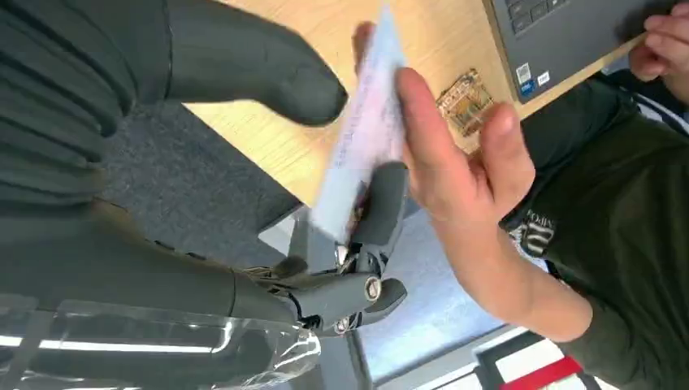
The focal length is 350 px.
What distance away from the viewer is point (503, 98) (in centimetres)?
54.5

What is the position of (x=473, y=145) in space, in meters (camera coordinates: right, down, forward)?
(0.215, -0.088, 0.588)

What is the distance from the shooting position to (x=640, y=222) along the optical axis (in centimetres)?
62.4

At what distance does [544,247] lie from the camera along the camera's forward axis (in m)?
0.847

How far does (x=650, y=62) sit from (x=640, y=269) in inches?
13.14

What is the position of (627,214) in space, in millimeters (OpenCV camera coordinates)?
(522, 32, 643)

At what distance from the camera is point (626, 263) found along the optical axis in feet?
1.988

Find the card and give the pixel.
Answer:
(361, 131)

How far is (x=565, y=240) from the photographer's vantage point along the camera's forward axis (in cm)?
75.8

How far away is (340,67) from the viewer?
0.463 metres

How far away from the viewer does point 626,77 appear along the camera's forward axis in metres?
0.894

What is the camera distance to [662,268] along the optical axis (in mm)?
566
